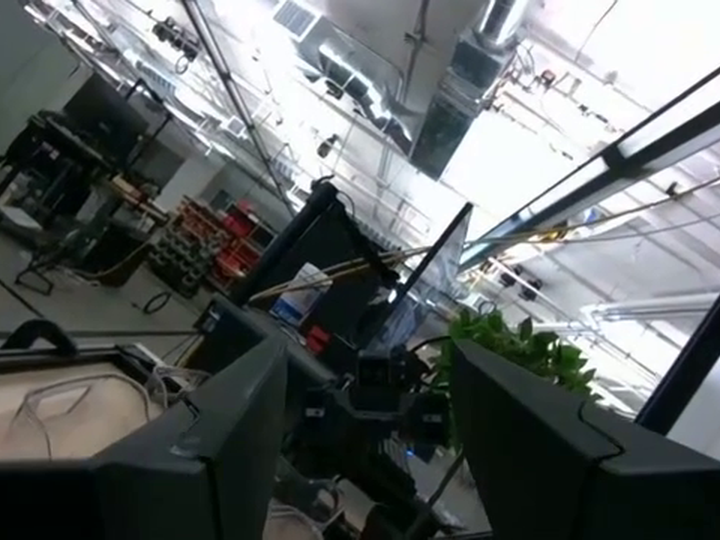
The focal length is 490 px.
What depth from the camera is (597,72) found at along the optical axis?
8.754 feet

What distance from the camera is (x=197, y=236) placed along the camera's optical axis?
3.926 meters

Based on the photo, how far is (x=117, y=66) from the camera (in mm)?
4182

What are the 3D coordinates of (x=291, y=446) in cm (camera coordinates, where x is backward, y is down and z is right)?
(-63.0, 23.2, -9.0)

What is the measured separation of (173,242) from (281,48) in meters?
1.824

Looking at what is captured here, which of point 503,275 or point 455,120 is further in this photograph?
point 503,275

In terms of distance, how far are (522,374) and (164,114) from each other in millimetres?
4690

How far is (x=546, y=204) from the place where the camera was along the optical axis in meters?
3.440

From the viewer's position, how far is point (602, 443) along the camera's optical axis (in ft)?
0.209

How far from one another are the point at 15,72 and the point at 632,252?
4.900m

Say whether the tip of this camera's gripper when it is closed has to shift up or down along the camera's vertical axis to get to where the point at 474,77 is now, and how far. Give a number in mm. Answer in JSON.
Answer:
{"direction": "up", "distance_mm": 1035}

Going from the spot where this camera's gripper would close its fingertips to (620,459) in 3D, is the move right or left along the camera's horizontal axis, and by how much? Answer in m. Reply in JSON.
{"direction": "right", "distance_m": 0.029}

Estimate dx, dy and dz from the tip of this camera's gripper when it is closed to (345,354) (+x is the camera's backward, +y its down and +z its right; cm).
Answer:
(-101.8, 17.6, -3.7)

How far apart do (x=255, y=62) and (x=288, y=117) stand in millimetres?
568

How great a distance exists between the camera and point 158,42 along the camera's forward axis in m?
4.156

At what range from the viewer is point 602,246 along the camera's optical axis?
13.052 feet

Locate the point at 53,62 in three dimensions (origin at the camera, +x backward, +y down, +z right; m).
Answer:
(-3.601, -1.623, -2.392)

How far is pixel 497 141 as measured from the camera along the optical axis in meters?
3.505

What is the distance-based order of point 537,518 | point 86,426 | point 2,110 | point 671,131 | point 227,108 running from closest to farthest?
1. point 537,518
2. point 86,426
3. point 671,131
4. point 2,110
5. point 227,108

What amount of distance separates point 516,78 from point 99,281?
302.4cm

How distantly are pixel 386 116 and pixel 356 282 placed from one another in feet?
8.314

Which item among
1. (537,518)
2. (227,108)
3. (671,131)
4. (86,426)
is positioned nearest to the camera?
(537,518)

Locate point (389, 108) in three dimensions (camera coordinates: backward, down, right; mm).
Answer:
(-3653, -1200, 211)

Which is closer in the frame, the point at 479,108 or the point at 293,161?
the point at 479,108

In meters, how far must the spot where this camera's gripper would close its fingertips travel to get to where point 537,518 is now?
0.048

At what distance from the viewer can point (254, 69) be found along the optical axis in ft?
14.263

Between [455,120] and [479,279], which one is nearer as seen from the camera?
[455,120]
